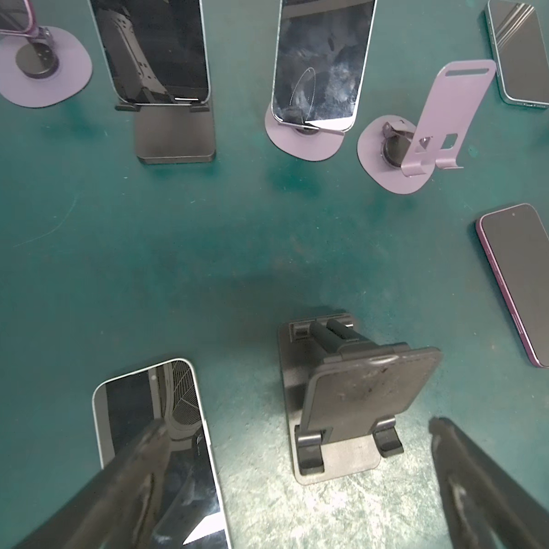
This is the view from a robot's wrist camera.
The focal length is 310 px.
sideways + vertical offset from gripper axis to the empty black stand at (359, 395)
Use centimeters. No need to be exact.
3 centimeters right and 4 centimeters down
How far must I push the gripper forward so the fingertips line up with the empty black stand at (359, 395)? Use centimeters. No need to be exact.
roughly 5 centimeters
